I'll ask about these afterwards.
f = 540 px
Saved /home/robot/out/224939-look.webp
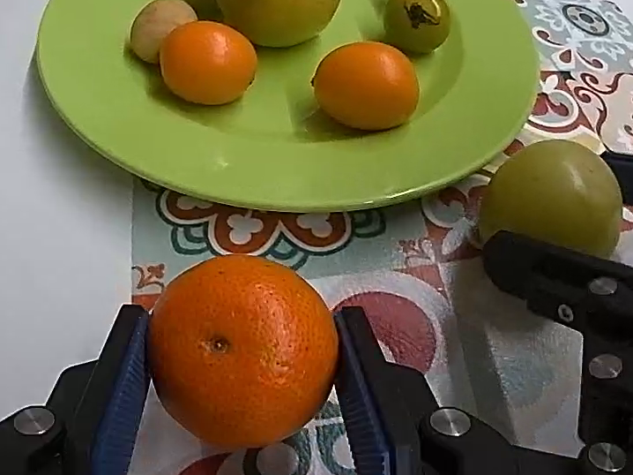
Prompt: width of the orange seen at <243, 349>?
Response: 4.0cm

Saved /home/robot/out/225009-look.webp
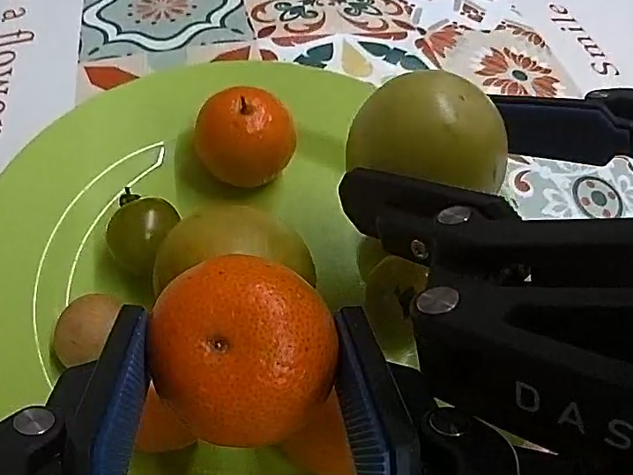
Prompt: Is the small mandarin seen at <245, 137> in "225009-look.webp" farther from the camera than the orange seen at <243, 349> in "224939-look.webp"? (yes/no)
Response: yes

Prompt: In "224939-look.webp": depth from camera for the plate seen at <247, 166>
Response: 17.6cm

